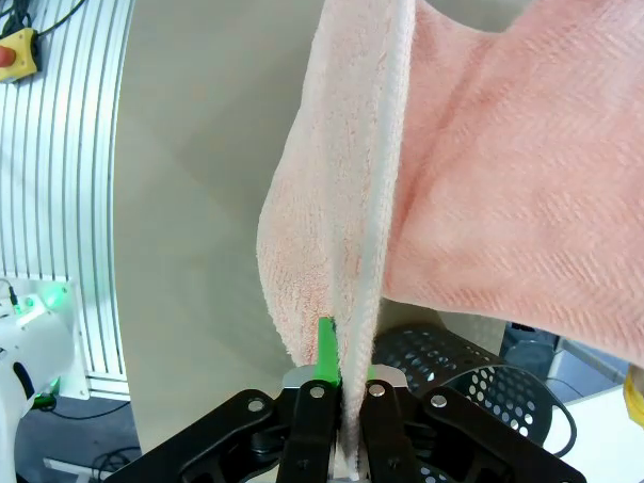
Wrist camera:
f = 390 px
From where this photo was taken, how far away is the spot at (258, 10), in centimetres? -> About 43.0 cm from the camera.
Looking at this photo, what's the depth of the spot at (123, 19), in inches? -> Around 20.3 in.
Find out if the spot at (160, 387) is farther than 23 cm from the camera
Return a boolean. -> True
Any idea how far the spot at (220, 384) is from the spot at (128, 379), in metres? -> Straight line: 0.139 m.
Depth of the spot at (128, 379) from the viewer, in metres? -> Roughly 0.491 m from the viewpoint.
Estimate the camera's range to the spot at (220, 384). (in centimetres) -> Its depth is about 51.8 cm.
